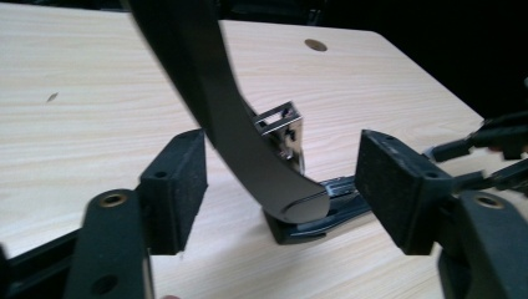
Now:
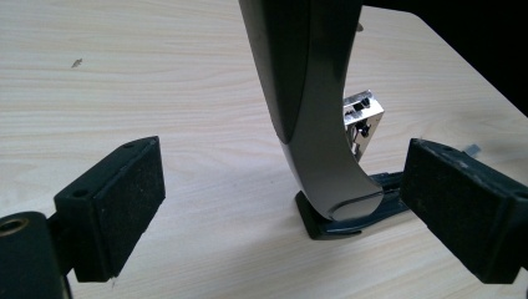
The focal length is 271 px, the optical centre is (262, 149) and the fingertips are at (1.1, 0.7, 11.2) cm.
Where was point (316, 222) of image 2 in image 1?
[280, 227]
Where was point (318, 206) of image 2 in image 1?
[270, 209]
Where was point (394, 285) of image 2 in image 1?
[358, 282]
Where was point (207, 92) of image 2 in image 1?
[177, 116]
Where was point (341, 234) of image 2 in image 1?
[305, 238]
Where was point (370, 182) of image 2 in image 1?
[311, 181]
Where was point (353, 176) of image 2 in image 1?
[291, 176]
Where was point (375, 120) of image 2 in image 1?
[296, 126]
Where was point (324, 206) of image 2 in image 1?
[275, 208]
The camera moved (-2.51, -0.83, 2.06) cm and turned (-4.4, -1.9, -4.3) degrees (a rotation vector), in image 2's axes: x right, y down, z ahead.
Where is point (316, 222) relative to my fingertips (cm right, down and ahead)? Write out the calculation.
In image 1: (280, 227)
Lens distortion: small
With the camera's turn undone = (280, 227) rotated by (4.4, 1.9, 4.3) degrees = (284, 207)
Shift in x = 284 − 316 = -32 px
Pixels from centre = 284 − 262 = 22 px
Depth = (focal length × move right − pixels from centre × move ahead) ÷ shift = (271 × (-2.51) − 22 × 2.06) ÷ (-32) = (-680.21 − 45.32) ÷ (-32) = -725.53 ÷ (-32) = 22.7 cm
Right of the camera = (x − centre x) × depth ÷ focal length = (316 − 262) × 22.7 ÷ 271 = 4.5 cm
Down from the camera = (y − centre y) × depth ÷ focal length = (222 − 149) × 22.7 ÷ 271 = 6.1 cm
Offset = (right, down, depth) − fingertips = (4.5, 6.1, 22.7) − (1.1, 0.7, 11.2) = (3.4, 5.4, 11.5) cm
Between the fingers? no
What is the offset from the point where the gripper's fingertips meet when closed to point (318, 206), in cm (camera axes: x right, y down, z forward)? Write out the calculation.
In image 1: (270, 209)
Lens distortion: small
With the camera's turn undone = (270, 209) rotated by (4.4, 1.9, 4.3) degrees = (275, 188)
Shift in x = 275 − 318 = -43 px
Pixels from centre = 275 − 262 = 13 px
Depth = (focal length × move right − pixels from centre × move ahead) ÷ shift = (271 × (-2.51) − 13 × 2.06) ÷ (-43) = (-680.21 − 26.78) ÷ (-43) = -706.99 ÷ (-43) = 16.4 cm
Right of the camera = (x − centre x) × depth ÷ focal length = (318 − 262) × 16.4 ÷ 271 = 3.4 cm
Down from the camera = (y − centre y) × depth ÷ focal length = (206 − 149) × 16.4 ÷ 271 = 3.4 cm
Offset = (right, down, depth) − fingertips = (3.4, 3.4, 16.4) − (1.1, 0.7, 11.2) = (2.3, 2.7, 5.2) cm
Between the fingers? no
